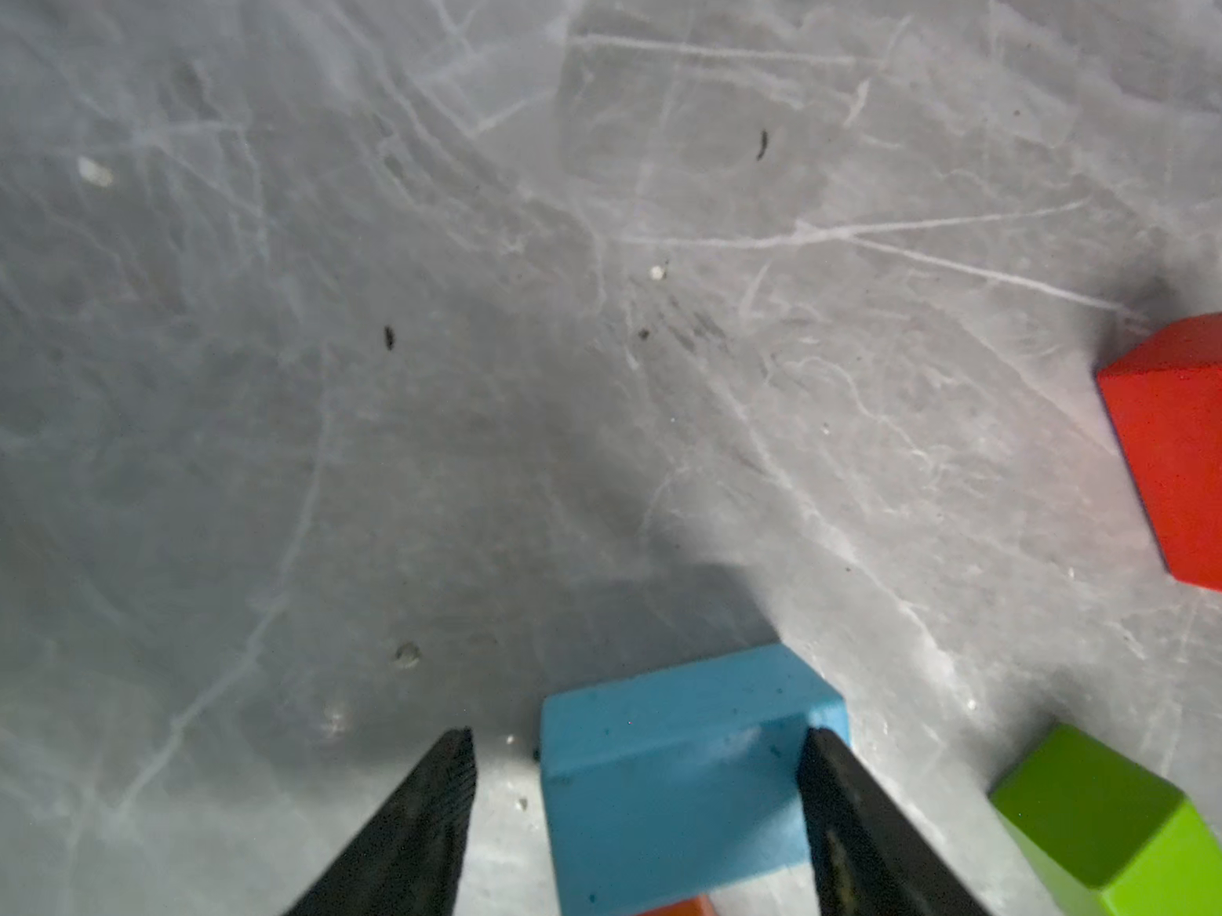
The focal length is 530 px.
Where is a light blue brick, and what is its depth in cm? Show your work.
Pixel: (668, 751)
Opposite edges: (546, 817), (798, 758)
Apparent size = sqrt((798 - 546)**2 + (817 - 758)**2) = 259 px
True size ~ 4.4 cm
Depth = focal length * true size / apparent size = 530 * 4.4 / 259 = 9.0 cm
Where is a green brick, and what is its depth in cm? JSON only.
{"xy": [1118, 845], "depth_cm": 11.4}
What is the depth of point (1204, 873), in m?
0.114
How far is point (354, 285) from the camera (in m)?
0.106
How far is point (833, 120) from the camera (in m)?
0.121
